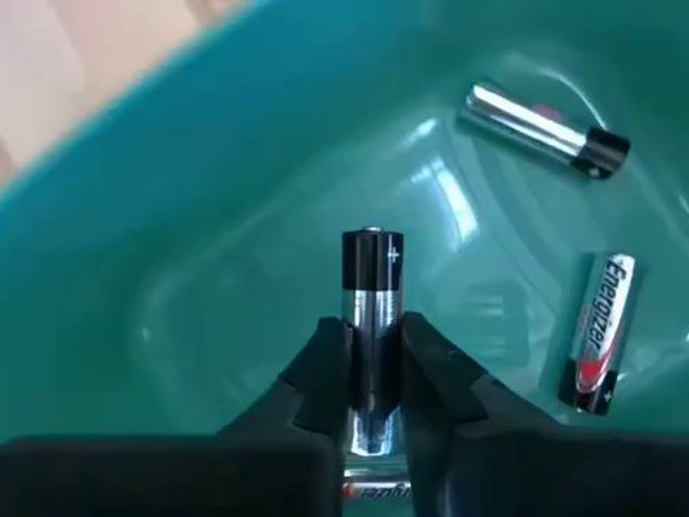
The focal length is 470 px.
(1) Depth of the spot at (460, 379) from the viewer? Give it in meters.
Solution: 0.075 meters
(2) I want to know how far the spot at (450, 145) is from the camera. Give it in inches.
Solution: 6.2 inches
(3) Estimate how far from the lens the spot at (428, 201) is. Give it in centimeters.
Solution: 15.8 centimeters
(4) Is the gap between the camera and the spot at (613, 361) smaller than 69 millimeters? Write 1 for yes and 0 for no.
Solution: 0
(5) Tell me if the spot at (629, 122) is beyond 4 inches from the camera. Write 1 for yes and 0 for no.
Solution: 1
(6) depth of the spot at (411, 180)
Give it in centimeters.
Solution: 15.8 centimeters
